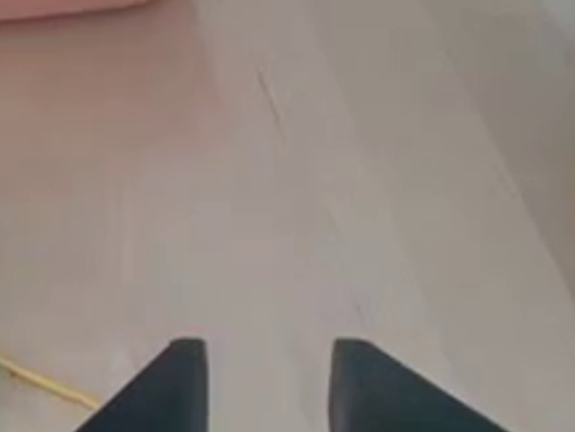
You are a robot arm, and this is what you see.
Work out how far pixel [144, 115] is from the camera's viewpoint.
In this image, the depth of pixel [144, 115] is roughly 30.4 centimeters.

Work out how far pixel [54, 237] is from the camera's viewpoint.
In this image, the depth of pixel [54, 237] is roughly 26.8 centimeters.

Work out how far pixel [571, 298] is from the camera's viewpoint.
In this image, the depth of pixel [571, 298] is roughly 28.5 centimeters.

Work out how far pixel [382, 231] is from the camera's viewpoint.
In this image, the depth of pixel [382, 231] is roughly 29.0 centimeters.

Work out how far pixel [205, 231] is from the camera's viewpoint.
In this image, the depth of pixel [205, 231] is roughly 27.9 centimeters.

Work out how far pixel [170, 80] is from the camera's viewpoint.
In this image, the depth of pixel [170, 80] is roughly 31.6 centimeters.

